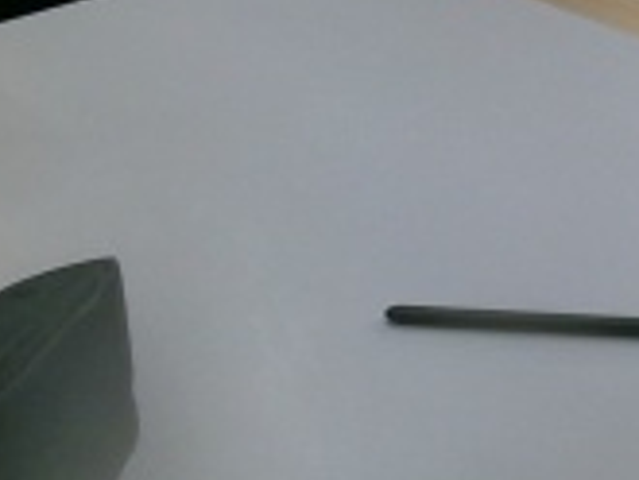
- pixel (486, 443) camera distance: 226 mm
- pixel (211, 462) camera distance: 235 mm
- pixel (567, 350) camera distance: 249 mm
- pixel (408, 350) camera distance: 259 mm
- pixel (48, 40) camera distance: 486 mm
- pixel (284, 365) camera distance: 261 mm
